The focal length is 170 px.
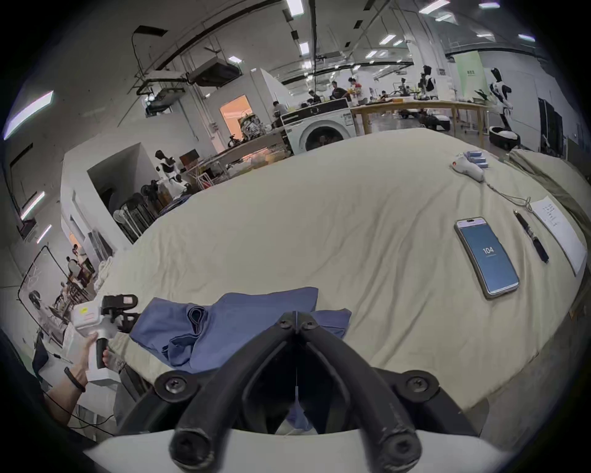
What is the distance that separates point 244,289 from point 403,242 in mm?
288

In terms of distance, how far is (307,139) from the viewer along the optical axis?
4.588ft

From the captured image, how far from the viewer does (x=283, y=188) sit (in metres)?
0.609

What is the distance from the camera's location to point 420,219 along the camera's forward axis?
0.272 metres

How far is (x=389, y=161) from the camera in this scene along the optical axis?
0.504m

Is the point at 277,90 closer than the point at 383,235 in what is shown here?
No

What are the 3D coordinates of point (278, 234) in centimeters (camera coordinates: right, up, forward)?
(-3.9, 0.4, 39.5)

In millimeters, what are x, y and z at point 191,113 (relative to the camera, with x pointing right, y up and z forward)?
(-3645, 4310, 4405)

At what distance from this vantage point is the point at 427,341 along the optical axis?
0.138 meters

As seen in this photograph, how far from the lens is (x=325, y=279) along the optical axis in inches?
10.29

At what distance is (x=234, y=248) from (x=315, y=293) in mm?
250

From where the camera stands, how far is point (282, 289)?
27.6 cm

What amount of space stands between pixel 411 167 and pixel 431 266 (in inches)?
14.79

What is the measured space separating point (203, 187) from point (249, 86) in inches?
158.21

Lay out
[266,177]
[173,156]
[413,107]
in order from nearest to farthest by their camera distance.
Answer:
[266,177] < [413,107] < [173,156]

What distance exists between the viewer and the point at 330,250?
30.4 cm

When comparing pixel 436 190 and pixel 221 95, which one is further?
pixel 221 95

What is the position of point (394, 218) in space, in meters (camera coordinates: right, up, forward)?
(0.190, 0.036, 0.301)

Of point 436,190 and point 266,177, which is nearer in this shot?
point 436,190

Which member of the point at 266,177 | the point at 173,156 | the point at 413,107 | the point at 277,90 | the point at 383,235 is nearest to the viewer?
the point at 383,235

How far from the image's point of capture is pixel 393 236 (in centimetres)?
27.0

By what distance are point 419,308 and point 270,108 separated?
6.686 metres

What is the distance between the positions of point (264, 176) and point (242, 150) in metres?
0.963
